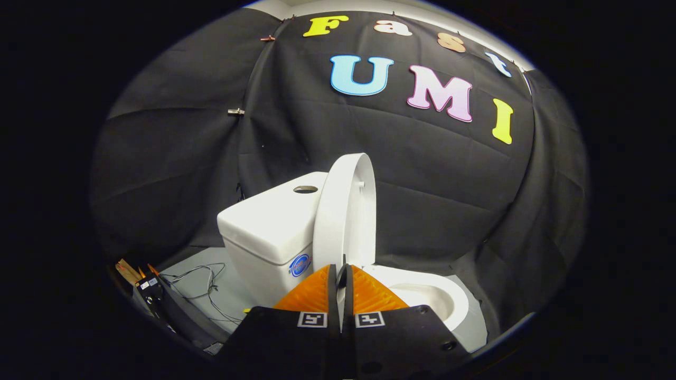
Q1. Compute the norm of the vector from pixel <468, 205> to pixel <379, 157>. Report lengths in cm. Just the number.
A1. 59.9

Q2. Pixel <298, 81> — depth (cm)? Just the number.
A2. 68.5

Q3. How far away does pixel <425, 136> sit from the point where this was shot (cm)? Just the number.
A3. 71.8

